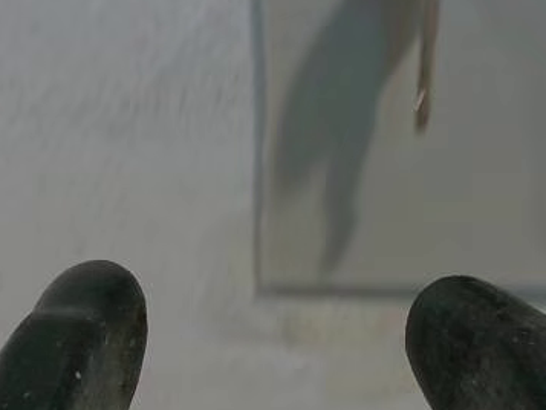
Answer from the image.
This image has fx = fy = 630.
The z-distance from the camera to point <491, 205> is 22.4 centimeters.
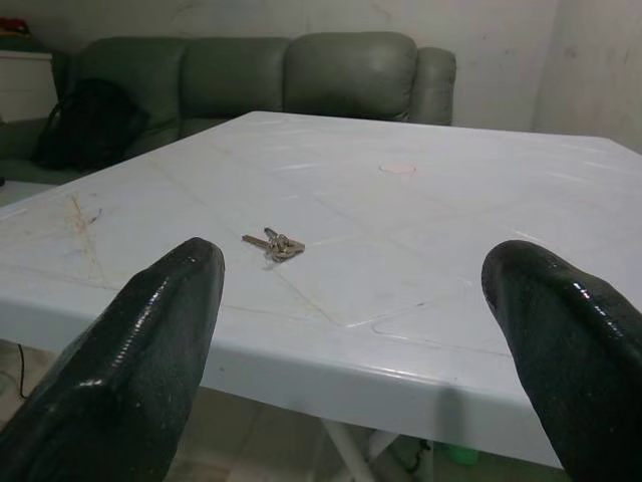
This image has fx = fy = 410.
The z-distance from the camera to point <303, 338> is 24.0 centimeters.
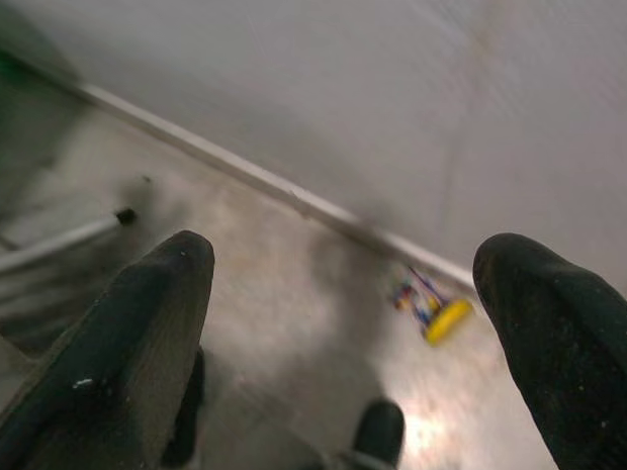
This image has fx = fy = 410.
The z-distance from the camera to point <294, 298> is 70.0 centimeters.
